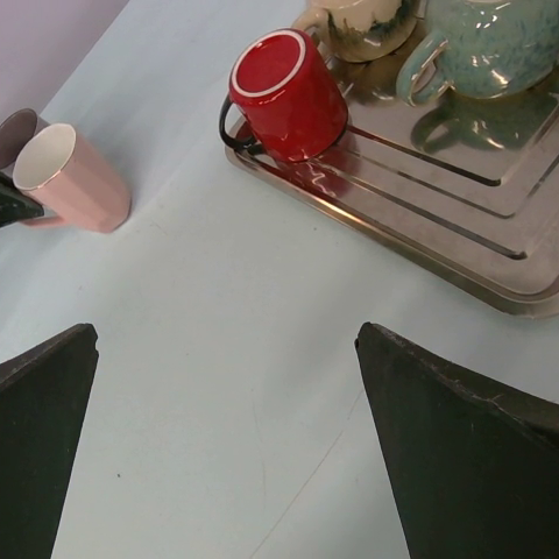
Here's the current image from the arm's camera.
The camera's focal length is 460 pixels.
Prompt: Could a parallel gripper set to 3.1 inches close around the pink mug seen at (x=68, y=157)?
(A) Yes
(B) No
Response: B

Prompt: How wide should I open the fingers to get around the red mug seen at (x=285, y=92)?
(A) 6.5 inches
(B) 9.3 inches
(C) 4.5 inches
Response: C

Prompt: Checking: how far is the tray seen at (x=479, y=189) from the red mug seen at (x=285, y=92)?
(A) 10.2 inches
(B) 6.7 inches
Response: B

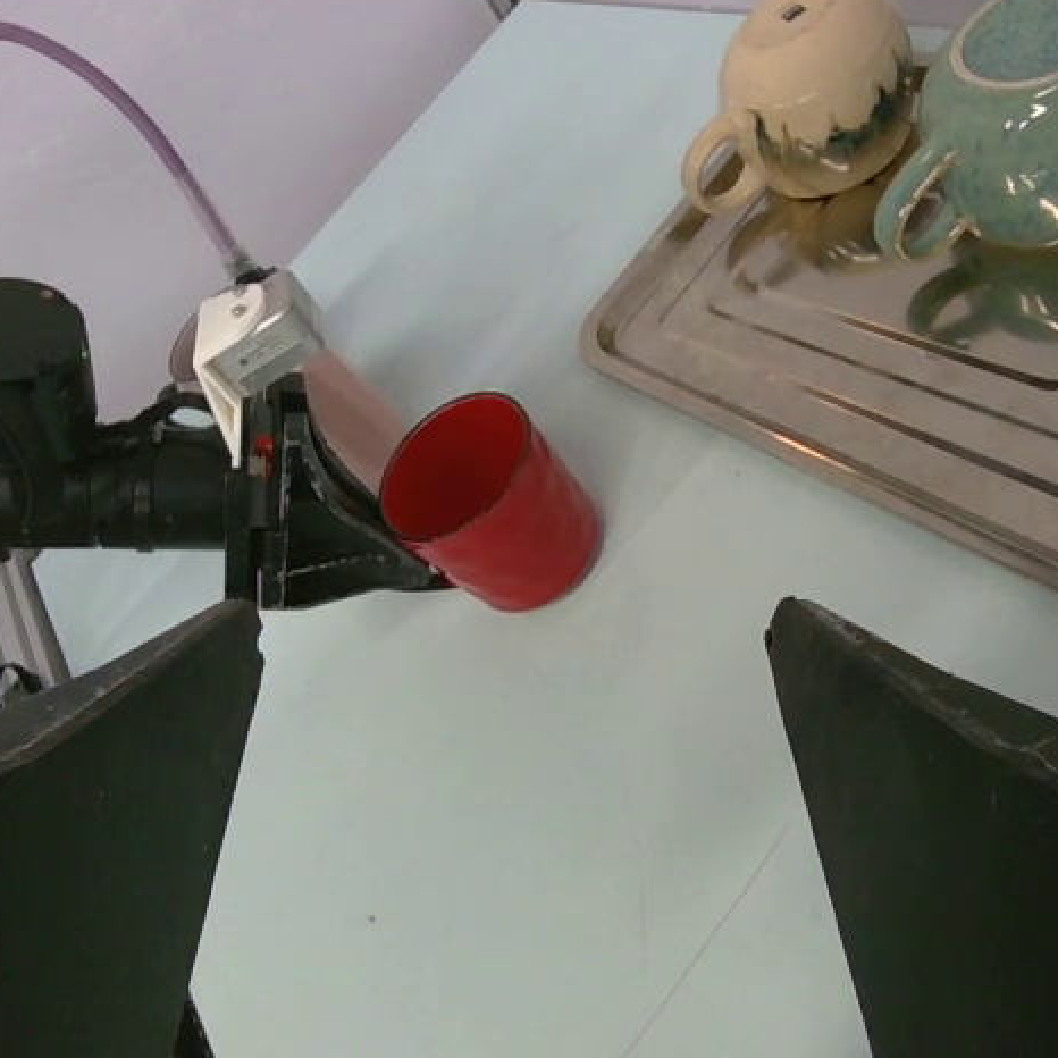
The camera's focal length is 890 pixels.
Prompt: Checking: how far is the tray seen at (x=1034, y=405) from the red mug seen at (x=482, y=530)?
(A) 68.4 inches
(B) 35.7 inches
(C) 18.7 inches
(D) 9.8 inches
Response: D

